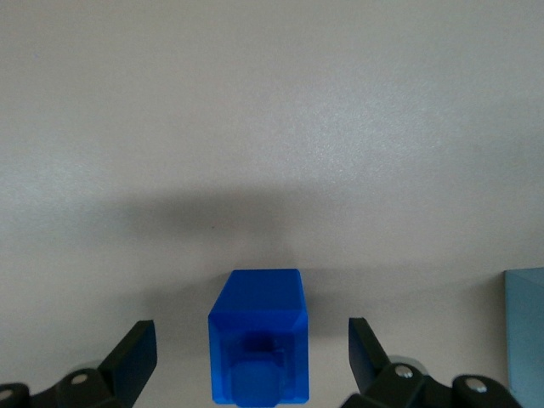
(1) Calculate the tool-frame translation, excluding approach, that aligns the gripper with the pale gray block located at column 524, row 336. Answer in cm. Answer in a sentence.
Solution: In the gripper frame, pointing the fingers straight at the pale gray block located at column 524, row 336 calls for a shift of 15.8 centimetres right and 3.0 centimetres down.
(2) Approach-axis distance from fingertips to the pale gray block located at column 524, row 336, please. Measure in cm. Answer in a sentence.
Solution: For the fingertips to be even with the pale gray block located at column 524, row 336, the arm must advance 3.6 centimetres.
